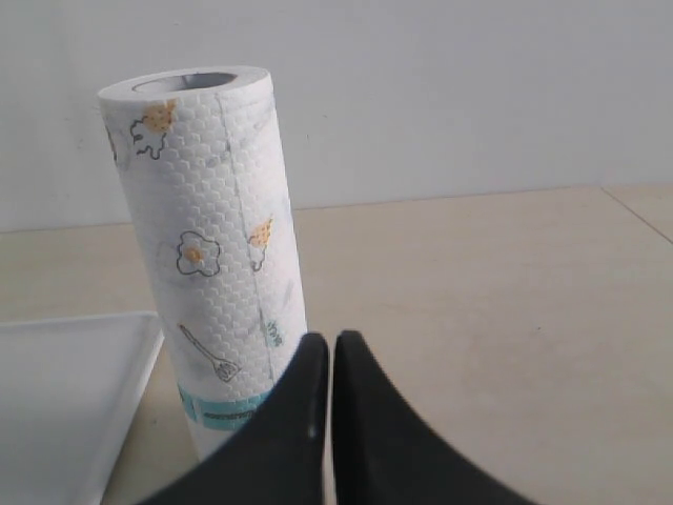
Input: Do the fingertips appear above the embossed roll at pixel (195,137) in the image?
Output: no
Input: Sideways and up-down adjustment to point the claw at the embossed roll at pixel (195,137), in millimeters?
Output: 58 millimetres to the left, 32 millimetres up
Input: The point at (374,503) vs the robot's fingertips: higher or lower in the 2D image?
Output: lower
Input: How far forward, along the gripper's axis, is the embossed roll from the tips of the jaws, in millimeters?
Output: 121 millimetres
